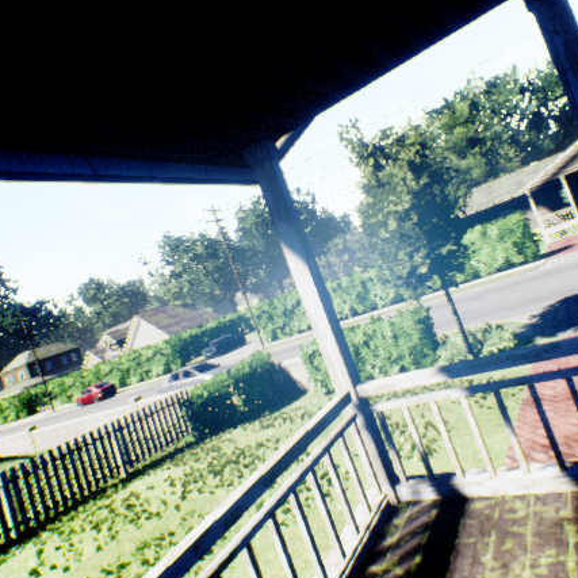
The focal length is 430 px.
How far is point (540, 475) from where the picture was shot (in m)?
3.28

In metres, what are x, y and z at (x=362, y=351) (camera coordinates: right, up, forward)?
(2.21, -1.83, 12.95)

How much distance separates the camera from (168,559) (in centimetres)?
227

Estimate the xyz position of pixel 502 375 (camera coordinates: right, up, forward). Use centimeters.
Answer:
(463, -185, 921)

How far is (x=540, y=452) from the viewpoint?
540 cm

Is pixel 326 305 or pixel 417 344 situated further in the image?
pixel 417 344

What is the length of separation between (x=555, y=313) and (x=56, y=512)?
13.9 m

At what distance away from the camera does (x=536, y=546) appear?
283cm

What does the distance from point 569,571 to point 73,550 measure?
6.66 meters

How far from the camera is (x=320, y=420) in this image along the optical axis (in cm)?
350

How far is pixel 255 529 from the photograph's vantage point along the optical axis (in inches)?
106

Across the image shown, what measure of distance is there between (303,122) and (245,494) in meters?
3.00

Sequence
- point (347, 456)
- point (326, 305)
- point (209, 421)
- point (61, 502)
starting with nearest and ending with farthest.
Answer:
point (347, 456)
point (326, 305)
point (61, 502)
point (209, 421)

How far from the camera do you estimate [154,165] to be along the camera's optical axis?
3573 mm

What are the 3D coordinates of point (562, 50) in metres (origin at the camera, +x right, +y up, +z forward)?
(1.78, 1.55, 2.62)

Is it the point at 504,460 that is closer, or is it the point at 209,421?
the point at 504,460

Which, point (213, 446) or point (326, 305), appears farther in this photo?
point (213, 446)

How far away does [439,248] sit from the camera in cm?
1030

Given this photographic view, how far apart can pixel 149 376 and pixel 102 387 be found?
4607 mm

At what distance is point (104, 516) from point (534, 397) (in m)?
7.11

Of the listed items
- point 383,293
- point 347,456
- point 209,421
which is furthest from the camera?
point 383,293

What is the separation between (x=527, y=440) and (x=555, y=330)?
697cm

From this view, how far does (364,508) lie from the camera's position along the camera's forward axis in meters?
3.72
